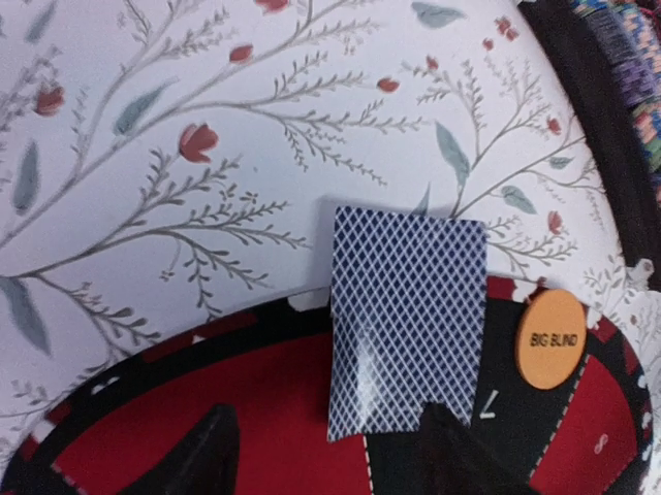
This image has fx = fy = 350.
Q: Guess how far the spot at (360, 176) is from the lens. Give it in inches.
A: 5.1 in.
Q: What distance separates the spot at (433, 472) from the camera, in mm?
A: 78 mm.
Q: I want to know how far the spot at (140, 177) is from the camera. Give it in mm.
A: 113 mm.
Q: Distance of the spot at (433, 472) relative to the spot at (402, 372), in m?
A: 0.044 m.
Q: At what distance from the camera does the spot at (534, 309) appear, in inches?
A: 5.4 in.
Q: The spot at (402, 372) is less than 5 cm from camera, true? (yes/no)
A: No.
